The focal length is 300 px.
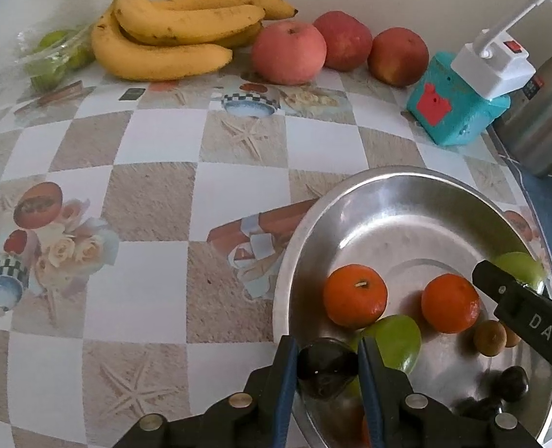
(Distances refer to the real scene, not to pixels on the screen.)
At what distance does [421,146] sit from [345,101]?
8.7 centimetres

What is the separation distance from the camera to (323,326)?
0.16m

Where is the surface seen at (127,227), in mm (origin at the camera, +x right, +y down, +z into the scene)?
(-95, 0, 175)

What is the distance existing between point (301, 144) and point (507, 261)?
174 millimetres

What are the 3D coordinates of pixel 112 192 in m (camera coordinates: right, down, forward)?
(-0.114, -0.025, 0.185)

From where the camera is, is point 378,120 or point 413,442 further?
point 378,120

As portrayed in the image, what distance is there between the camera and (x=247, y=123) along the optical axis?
0.763 ft

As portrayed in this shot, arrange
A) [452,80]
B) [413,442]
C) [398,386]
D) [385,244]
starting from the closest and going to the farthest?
[413,442] → [398,386] → [385,244] → [452,80]

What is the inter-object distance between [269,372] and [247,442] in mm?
29

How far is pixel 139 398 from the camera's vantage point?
0.13 metres

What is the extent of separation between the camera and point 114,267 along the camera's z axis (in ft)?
0.53

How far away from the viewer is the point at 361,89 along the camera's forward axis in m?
0.30

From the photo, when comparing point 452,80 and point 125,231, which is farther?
point 452,80

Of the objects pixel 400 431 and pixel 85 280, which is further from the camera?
pixel 85 280

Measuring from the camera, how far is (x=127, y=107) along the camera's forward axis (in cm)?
22.7

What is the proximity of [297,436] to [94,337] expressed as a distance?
12.5cm

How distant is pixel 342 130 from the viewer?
0.25m

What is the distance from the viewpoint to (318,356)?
0.351 feet

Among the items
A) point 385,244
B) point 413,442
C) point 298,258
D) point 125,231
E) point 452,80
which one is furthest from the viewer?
point 452,80

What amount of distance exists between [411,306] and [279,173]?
0.425 feet

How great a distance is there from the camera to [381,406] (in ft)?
0.22

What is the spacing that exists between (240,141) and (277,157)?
32mm

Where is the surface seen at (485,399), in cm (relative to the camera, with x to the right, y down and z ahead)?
(13.5, 11.3, 13.4)
